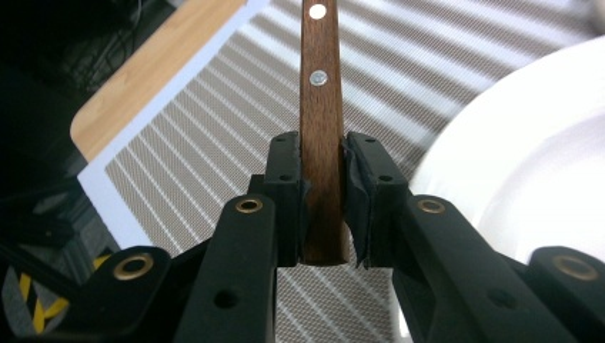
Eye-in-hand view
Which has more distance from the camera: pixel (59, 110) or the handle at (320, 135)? pixel (59, 110)
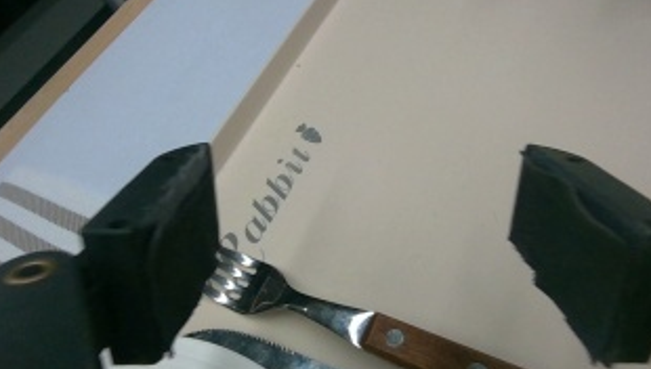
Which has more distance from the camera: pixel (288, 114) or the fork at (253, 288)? pixel (288, 114)
